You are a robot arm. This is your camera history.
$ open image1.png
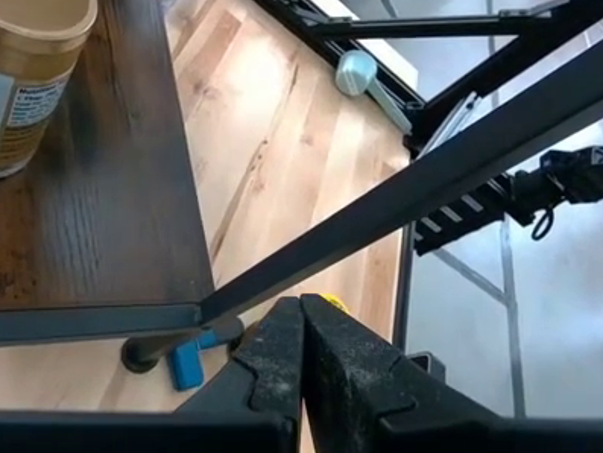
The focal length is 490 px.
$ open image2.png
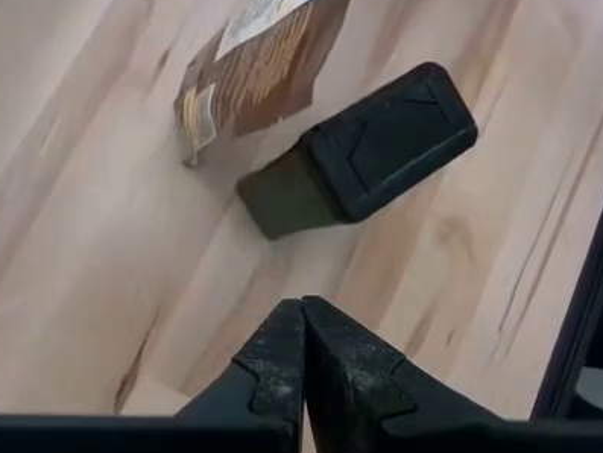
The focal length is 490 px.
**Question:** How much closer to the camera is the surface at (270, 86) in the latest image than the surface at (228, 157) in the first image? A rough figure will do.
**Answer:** 40 centimeters

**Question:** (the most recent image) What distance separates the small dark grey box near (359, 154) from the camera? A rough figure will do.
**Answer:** 15 centimeters

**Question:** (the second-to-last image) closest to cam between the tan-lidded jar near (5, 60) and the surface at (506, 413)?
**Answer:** the tan-lidded jar near (5, 60)

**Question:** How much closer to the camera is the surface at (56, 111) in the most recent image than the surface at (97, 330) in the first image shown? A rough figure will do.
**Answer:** 5 centimeters

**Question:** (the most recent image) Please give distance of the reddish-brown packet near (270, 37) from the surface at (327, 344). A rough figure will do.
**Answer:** 9 centimeters

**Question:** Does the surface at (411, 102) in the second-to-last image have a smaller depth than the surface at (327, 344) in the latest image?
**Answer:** no

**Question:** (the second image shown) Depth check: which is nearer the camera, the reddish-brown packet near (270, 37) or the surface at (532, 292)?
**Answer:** the reddish-brown packet near (270, 37)

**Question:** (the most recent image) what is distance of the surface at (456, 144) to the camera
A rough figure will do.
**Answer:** 16 centimeters

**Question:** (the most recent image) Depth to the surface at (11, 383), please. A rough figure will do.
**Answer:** 18 centimeters

